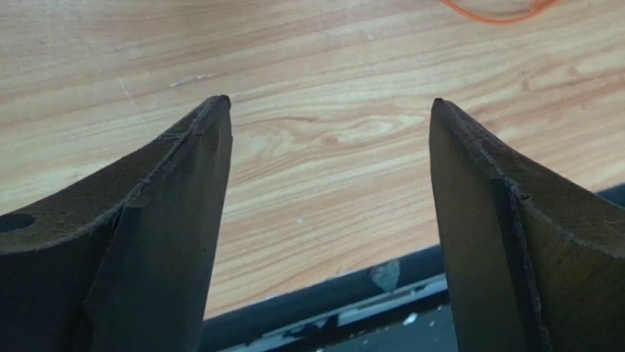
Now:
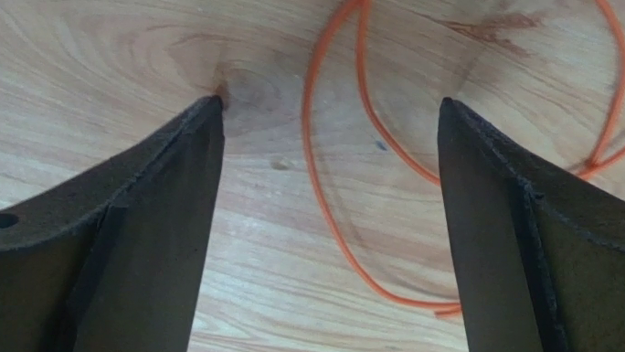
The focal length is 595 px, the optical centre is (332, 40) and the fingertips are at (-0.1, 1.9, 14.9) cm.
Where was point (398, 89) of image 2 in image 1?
out of view
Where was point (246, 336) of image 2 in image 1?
[423, 117]
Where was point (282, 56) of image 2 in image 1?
out of view
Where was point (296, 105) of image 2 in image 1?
out of view
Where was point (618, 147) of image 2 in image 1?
out of view
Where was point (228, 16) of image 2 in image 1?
out of view
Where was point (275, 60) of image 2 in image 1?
out of view
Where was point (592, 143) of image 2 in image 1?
out of view
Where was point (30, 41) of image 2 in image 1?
out of view
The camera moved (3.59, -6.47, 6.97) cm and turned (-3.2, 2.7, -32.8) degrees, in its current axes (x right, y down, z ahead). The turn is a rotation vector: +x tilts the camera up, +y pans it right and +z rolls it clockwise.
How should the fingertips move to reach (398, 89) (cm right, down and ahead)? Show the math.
In image 1: out of view, so can't triangulate
Estimated depth ≈ 15.2 cm
Right of the camera = (x - centre x) * depth / focal length = (398 - 332) * 15.2 / 595 = 1.7 cm
Down from the camera = (y - centre y) * depth / focal length = (89 - 40) * 15.2 / 595 = 1.3 cm
From the fingertips = (right, down, depth) - fingertips = (1.7, 1.3, 15.2) - (-0.1, 1.9, 14.9) = (1.8, -0.6, 0.3) cm
Between the fingers? maybe
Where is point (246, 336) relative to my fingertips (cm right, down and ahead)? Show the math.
In image 1: (423, 117)
Lens distortion: small
Corrected for the turn = (423, 117) rotated by (3.2, -2.7, 32.8) degrees = (349, 114)
Disparity in y = 114 - 336 = -222 px
Pixels from centre = 114 - 40 = 74 px
Depth = (focal length * move down - pixels from centre * move ahead) / disparity = (595 * (-6.47) - 74 * 6.97) / (-222) = (-3849.65 - 515.78) / (-222) = -4365.43 / (-222) = 19.7 cm
Right of the camera = (x - centre x) * depth / focal length = (246 - 332) * 19.7 / 595 = -2.8 cm
Down from the camera = (y - centre y) * depth / focal length = (336 - 40) * 19.7 / 595 = 9.8 cm
From the fingertips = (right, down, depth) - fingertips = (-2.8, 9.8, 19.7) - (-0.1, 1.9, 14.9) = (-2.7, 7.9, 4.8) cm
Between the fingers? no
